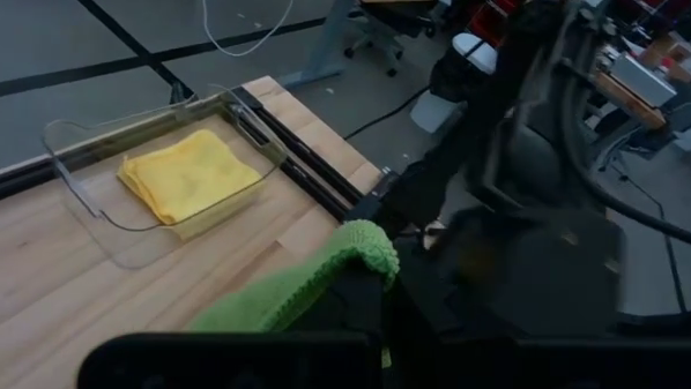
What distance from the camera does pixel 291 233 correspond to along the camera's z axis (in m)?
0.591

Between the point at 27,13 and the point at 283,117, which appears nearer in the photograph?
the point at 283,117

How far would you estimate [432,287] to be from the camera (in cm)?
7.6

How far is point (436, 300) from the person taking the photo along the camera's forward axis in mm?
70

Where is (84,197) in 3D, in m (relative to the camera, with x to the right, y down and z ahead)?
(-0.334, 0.005, 0.479)

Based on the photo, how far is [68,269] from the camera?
421 mm

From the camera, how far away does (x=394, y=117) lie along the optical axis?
2513mm

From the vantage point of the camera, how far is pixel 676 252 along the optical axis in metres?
3.192

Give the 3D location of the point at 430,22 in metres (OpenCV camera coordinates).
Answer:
(0.585, -1.187, 2.578)

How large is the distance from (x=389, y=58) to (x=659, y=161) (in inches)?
137.58

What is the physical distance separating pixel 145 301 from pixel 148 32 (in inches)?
82.85

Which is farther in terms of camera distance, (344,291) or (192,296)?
(192,296)

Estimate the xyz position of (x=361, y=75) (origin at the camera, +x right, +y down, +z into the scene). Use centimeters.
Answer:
(11.0, -84.2, 265.9)

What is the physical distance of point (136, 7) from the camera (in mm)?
2155

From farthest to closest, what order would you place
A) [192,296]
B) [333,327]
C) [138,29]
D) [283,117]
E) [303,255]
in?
1. [138,29]
2. [283,117]
3. [303,255]
4. [192,296]
5. [333,327]

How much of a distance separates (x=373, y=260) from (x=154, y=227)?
484mm

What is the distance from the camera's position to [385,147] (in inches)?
89.11

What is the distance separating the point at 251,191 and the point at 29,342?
30.2 centimetres

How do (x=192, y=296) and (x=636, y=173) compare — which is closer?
(x=192, y=296)

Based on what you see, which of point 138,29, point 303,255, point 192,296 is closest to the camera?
point 192,296

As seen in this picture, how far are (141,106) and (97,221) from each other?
146.7 centimetres

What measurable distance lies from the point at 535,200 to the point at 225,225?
1.407ft

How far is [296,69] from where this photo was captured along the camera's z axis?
2.481 m
